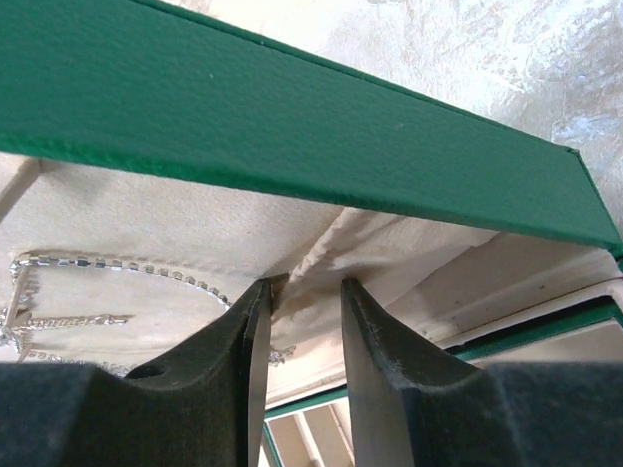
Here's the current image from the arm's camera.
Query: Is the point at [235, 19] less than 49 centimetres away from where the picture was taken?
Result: Yes.
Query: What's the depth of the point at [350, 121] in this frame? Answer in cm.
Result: I'd say 6.8 centimetres.
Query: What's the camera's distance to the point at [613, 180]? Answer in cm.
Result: I'd estimate 15.0 centimetres.
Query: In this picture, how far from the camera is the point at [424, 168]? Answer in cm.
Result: Approximately 7.3 centimetres.
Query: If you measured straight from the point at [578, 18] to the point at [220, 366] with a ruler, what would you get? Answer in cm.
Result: About 16.6 centimetres, straight-line.
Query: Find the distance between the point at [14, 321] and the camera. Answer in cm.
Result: 13.0 centimetres.
